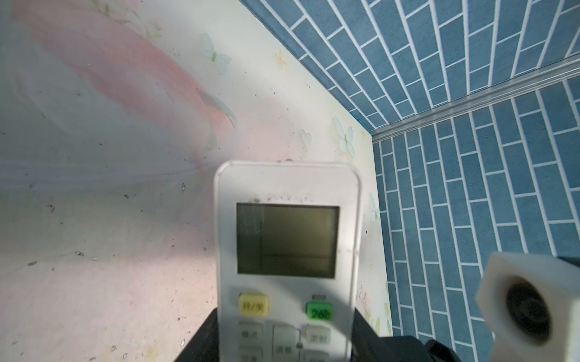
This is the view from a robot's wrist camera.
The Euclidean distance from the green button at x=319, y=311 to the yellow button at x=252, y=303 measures 3 centimeters.
